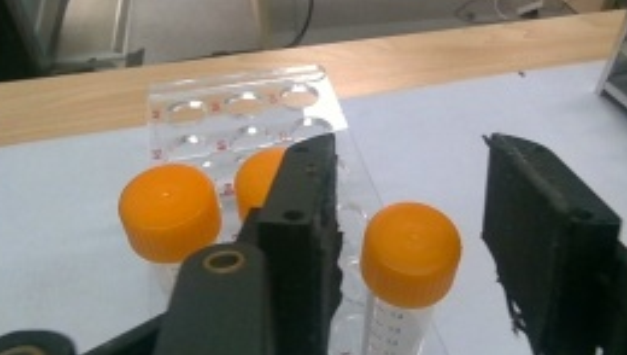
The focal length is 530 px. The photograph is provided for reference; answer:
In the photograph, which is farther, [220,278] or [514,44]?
[514,44]

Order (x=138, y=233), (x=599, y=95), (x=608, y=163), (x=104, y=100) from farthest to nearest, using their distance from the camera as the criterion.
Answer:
1. (x=104, y=100)
2. (x=599, y=95)
3. (x=608, y=163)
4. (x=138, y=233)

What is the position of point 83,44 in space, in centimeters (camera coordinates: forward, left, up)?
(168.7, 71.2, 41.4)

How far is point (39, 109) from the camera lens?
1.219 ft

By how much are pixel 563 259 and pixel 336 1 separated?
188.9 cm

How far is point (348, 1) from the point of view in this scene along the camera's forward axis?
72.87 inches

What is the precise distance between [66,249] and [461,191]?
20.2cm

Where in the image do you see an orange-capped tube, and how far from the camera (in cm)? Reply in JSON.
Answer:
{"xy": [399, 286], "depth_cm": 10.6}

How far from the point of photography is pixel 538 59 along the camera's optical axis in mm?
407

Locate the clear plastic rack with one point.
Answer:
(247, 112)

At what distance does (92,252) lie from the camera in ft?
0.852

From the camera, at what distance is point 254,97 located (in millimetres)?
226

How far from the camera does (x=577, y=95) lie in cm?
34.2

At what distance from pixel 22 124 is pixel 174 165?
288mm

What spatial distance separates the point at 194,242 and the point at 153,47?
1688 mm

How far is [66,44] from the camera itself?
5.530 ft

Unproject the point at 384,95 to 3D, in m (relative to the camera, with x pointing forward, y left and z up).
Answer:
(0.345, -0.048, 0.055)

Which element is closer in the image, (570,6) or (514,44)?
(514,44)

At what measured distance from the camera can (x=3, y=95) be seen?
38.4 centimetres
